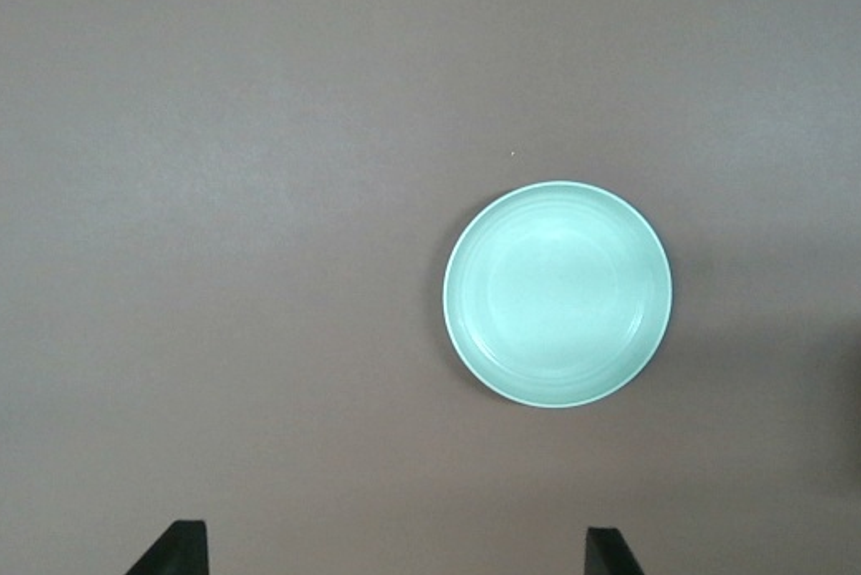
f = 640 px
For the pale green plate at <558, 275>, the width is eight inches.
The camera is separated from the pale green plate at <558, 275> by twenty-one inches.
